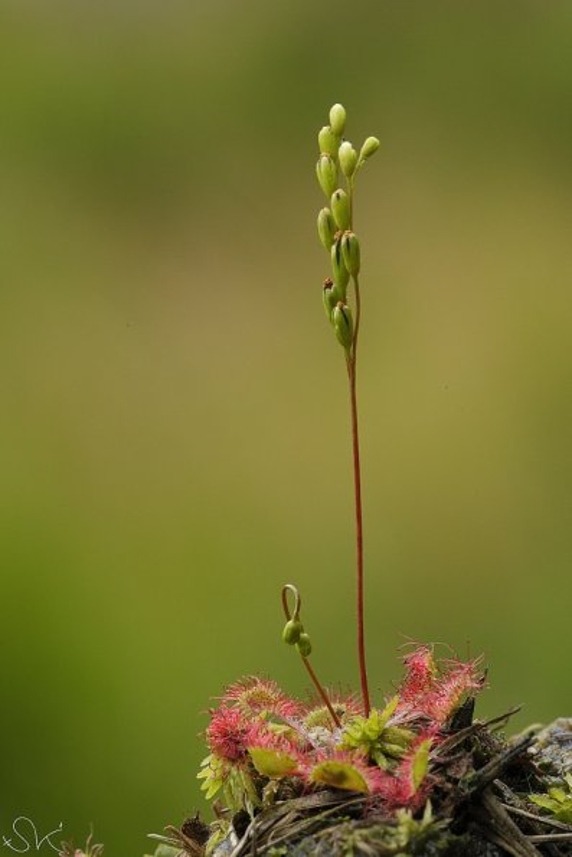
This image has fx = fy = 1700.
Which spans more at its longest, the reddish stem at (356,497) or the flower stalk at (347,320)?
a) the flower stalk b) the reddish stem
a) the flower stalk
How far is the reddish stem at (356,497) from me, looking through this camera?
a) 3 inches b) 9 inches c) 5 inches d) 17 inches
b) 9 inches
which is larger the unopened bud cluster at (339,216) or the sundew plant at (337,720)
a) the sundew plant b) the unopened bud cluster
a) the sundew plant
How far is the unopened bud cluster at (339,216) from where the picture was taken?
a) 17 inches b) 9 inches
b) 9 inches
